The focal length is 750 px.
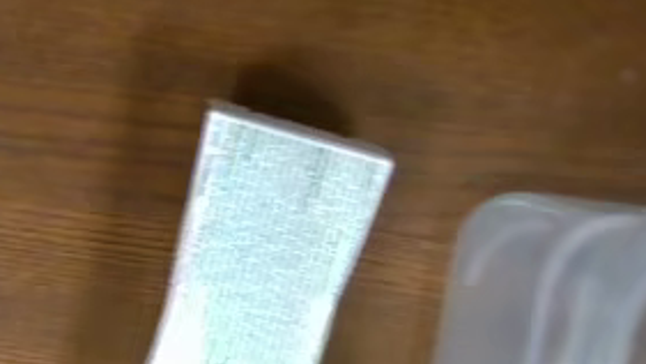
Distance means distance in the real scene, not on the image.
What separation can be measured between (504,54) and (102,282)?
14.1 centimetres

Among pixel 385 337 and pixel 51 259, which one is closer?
pixel 51 259

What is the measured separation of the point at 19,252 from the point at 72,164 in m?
0.031

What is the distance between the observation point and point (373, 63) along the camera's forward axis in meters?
0.229

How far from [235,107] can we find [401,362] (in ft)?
0.328

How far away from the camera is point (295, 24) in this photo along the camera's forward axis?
223 millimetres

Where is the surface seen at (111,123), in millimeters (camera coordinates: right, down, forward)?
(-63, -17, 216)

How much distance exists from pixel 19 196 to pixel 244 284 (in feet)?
0.246

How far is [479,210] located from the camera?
24.0 cm

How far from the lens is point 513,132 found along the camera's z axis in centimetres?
23.9

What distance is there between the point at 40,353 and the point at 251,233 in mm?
82

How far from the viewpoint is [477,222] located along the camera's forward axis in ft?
0.787

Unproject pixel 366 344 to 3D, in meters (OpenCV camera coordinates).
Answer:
(0.013, 0.051, 0.239)

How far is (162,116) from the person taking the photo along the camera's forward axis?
0.219m

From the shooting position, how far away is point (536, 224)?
0.243 meters

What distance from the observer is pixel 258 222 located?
19.6 centimetres

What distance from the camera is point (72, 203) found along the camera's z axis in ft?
0.712

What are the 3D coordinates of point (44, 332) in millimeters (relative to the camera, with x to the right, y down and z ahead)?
(-85, 46, 220)

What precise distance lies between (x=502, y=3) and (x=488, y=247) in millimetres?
75
